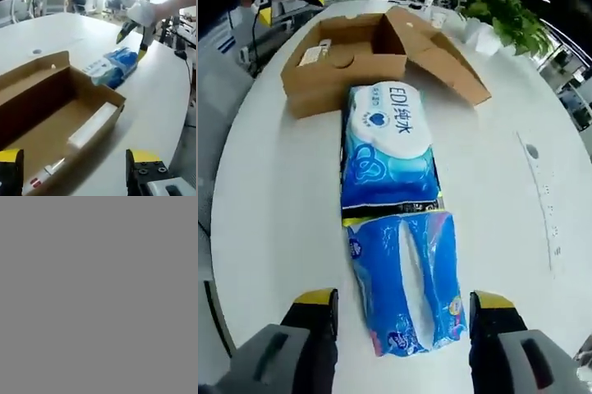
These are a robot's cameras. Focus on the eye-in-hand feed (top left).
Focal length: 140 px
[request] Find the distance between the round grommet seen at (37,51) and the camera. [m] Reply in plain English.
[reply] The round grommet seen at (37,51) sits 0.520 m from the camera.
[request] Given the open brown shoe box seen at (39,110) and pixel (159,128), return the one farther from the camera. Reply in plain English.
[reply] Of the open brown shoe box seen at (39,110) and pixel (159,128), the one with the larger depth is pixel (159,128).
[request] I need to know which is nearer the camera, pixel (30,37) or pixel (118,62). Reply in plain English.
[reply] Of pixel (30,37) and pixel (118,62), the one in front from the camera's view is pixel (118,62).
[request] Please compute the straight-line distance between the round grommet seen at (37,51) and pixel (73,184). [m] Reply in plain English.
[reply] From the round grommet seen at (37,51) to pixel (73,184) it is 0.513 m.
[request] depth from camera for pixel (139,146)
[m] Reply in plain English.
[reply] Pixel (139,146) lies at roughly 0.297 m from the camera.
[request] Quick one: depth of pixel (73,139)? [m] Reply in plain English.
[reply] The distance from the camera to pixel (73,139) is 0.217 m.
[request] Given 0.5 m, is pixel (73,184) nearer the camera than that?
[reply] yes
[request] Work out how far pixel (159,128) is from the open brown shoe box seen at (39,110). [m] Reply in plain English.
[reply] Taking depth into account, pixel (159,128) and the open brown shoe box seen at (39,110) are 0.308 m apart.
